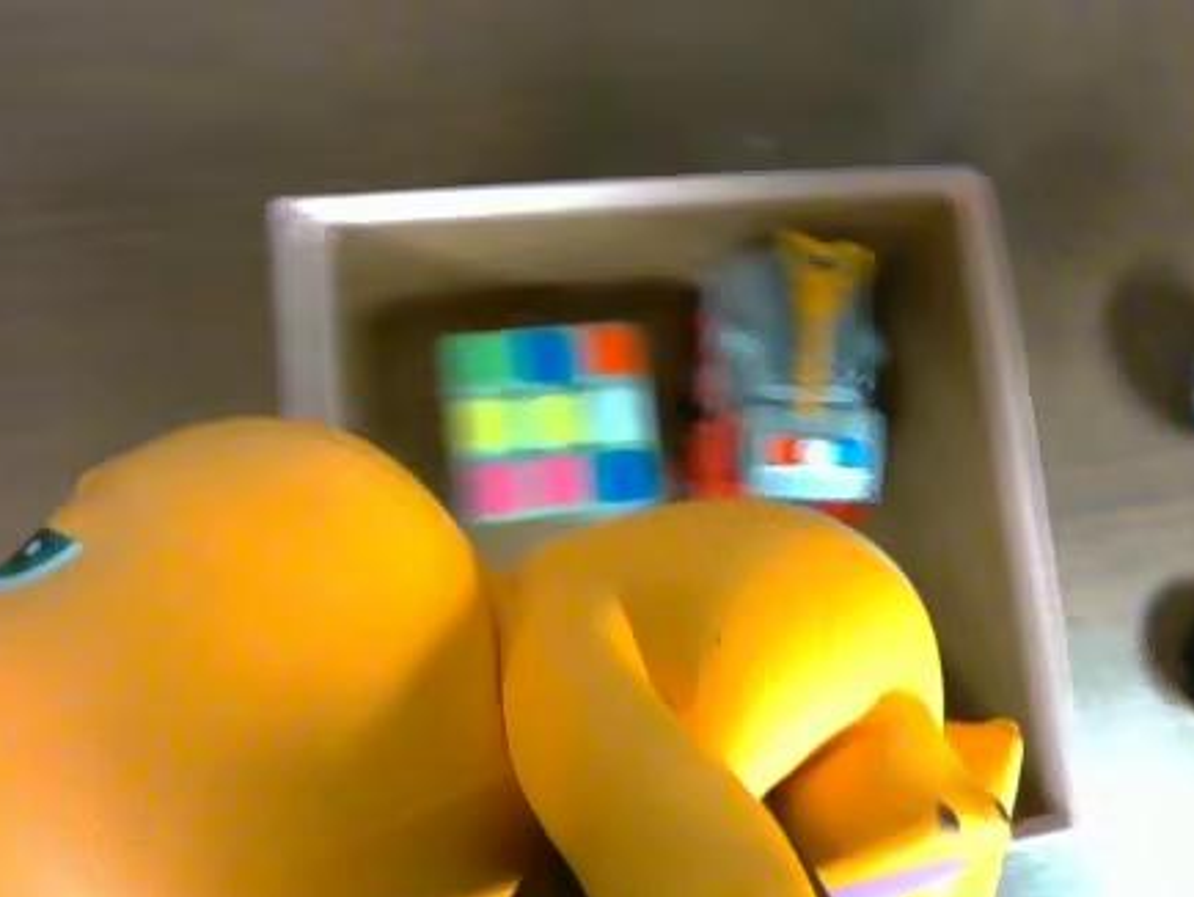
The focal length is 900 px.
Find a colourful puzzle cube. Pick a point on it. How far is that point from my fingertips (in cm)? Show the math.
Where the fingertips would meet: at (672, 814), depth ~ 9.5 cm
Colourful puzzle cube: at (546, 386), depth ~ 26.5 cm
Ahead = object depth - fingertip depth = 26.5 - 9.5 = 17.0 cm
Right of the fingertips ~ -3.9 cm
Down from the fingertips ~ -6.7 cm
Total distance = sqrt(ahead**2 + right**2 + down**2) = sqrt(17.0**2 + (-3.9)**2 + (-6.7)**2) = 18.7 cm
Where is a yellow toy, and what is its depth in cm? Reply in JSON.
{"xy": [251, 725], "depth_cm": 9.1}
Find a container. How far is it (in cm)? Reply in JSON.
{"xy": [405, 265], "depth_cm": 25.6}
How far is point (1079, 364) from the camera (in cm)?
36.9
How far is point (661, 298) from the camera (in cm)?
32.7
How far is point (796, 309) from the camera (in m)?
0.265
